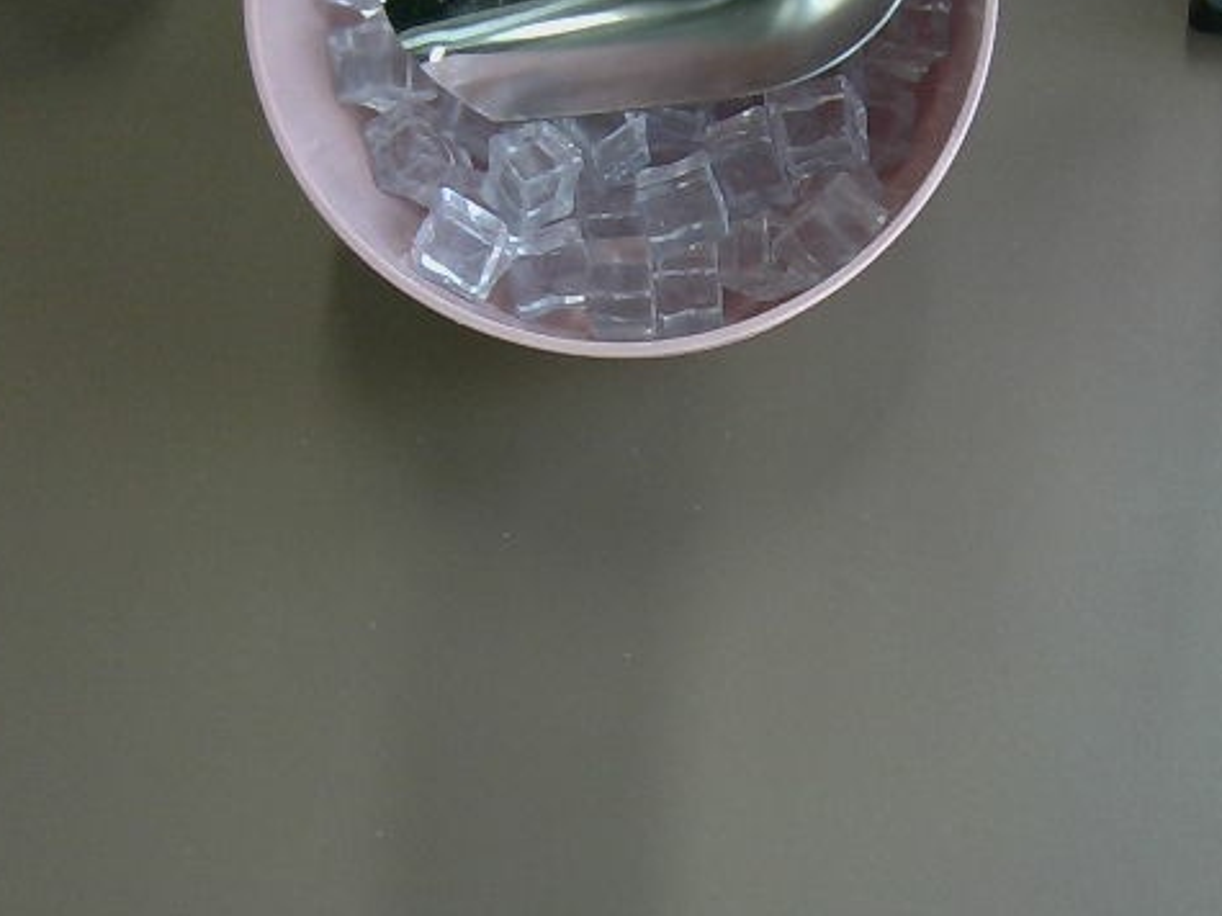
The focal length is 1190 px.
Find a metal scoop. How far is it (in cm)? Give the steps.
Location: (659, 1)
Edges: (392, 27), (881, 27)
Apparent span = 881 - 392 = 489 px
Actual span ≈ 13.2 cm
Depth = focal length · actual span / apparent span = 1190 · 13.2 / 489 = 32.1 cm
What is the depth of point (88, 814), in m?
0.395
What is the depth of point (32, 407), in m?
0.401
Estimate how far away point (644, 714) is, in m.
0.395
